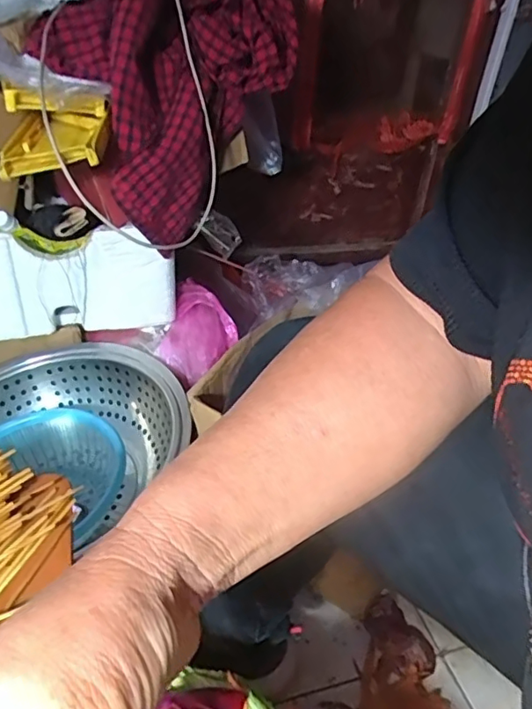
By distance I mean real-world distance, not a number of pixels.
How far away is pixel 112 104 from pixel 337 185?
3.233 ft

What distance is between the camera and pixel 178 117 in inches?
26.37

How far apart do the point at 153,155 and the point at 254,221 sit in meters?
0.845

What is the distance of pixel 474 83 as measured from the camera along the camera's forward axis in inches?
57.41

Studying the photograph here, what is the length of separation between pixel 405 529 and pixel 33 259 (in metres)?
0.586

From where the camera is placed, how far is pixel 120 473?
25.94 inches

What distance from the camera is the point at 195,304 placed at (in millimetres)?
839

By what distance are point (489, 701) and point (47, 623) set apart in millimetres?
650

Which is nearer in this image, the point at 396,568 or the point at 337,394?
the point at 337,394

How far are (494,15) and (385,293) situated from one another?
4.671 ft

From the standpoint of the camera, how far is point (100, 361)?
78.8 cm

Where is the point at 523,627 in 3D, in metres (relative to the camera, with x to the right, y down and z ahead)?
(0.160, 0.170, 0.346)

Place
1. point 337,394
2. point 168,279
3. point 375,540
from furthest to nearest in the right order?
point 168,279
point 375,540
point 337,394

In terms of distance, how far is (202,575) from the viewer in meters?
0.224

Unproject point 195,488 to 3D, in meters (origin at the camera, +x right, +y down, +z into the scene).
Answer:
(-0.030, 0.056, 0.230)

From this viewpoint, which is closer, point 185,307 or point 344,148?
point 185,307

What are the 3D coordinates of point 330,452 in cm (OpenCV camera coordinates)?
(2.9, 4.5, 25.5)

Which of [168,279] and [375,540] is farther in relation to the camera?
[168,279]

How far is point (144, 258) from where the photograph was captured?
0.757 metres

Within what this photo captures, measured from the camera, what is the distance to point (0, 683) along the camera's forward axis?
0.594ft

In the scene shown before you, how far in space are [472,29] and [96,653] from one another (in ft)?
5.321

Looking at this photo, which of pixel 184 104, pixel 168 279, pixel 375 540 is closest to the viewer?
pixel 375 540

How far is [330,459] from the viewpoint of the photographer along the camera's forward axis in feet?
0.836
